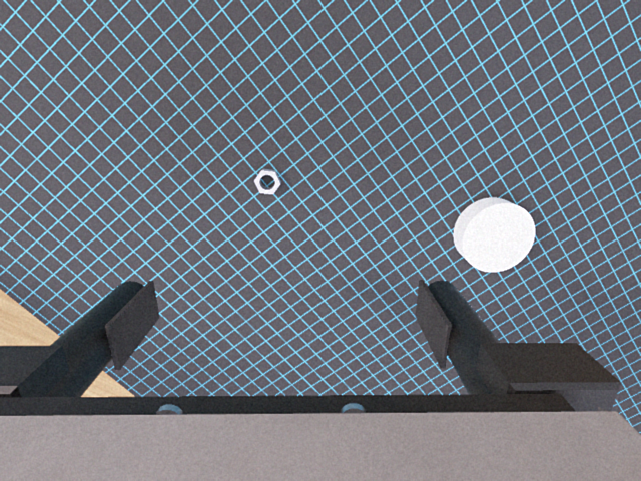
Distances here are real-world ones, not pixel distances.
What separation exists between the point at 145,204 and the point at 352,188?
0.403 feet

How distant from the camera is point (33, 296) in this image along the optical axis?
231mm

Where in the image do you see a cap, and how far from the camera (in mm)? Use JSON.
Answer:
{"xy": [494, 234], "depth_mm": 208}

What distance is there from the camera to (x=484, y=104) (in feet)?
0.646

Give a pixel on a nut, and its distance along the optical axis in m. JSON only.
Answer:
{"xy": [261, 186], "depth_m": 0.205}

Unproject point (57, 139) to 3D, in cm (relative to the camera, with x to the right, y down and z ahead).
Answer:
(-14.6, -5.6, 19.8)

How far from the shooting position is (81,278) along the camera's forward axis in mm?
227

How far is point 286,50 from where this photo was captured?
0.185 meters

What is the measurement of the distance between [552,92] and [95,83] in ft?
0.807

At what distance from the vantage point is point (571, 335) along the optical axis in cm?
25.2

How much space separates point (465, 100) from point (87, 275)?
250 millimetres

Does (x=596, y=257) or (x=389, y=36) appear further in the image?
(x=596, y=257)

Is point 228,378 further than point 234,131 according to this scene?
Yes

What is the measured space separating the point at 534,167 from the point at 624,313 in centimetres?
13.1

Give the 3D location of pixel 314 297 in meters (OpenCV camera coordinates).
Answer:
(-0.004, 0.037, 0.236)

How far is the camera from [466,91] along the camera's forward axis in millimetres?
194

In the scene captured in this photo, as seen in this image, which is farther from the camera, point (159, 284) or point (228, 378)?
point (228, 378)

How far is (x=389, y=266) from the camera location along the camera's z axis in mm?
230

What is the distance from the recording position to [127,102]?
19.2 cm
